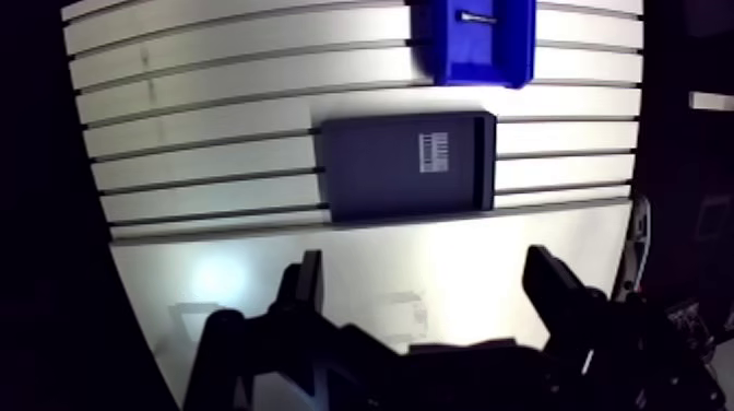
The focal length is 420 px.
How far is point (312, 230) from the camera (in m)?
0.547
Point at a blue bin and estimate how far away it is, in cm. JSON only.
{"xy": [482, 73], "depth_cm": 45.9}
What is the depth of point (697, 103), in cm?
133.6
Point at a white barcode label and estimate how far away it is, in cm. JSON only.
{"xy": [434, 151], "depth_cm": 51.2}
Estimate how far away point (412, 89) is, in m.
0.487
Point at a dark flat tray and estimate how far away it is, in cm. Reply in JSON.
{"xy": [371, 169], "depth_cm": 52.1}
